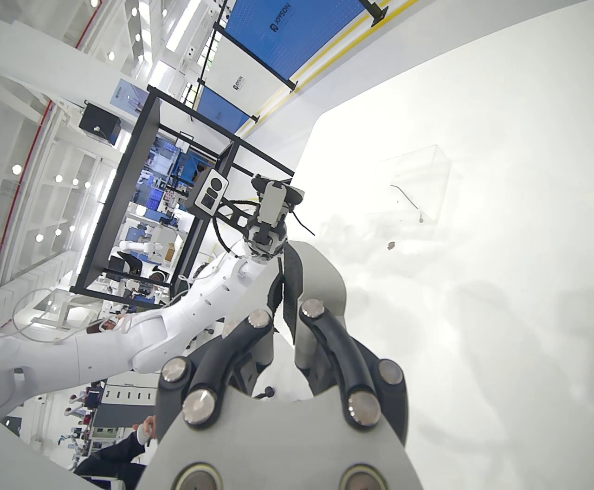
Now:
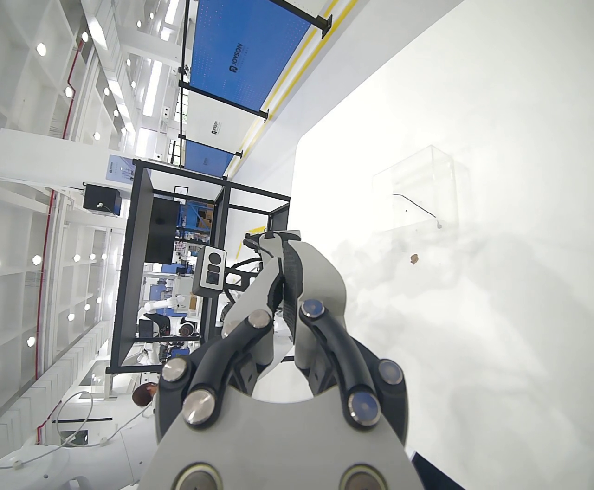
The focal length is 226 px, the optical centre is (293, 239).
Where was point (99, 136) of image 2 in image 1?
[113, 56]
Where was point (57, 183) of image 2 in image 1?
[58, 94]
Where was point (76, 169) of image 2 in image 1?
[81, 84]
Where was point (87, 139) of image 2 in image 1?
[101, 56]
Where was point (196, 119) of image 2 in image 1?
[220, 68]
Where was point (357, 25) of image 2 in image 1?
[406, 24]
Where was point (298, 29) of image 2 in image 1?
[350, 10]
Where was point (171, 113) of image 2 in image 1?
[196, 55]
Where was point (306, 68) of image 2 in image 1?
[344, 51]
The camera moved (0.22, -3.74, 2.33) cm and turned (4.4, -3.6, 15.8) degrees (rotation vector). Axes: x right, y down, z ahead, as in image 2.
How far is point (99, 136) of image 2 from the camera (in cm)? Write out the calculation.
In image 1: (113, 56)
Lens distortion: too large to triangulate
Estimated depth ≈ 365.0 cm
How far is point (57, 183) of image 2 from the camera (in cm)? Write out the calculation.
In image 1: (58, 94)
Lens distortion: too large to triangulate
Estimated depth ≈ 218.6 cm
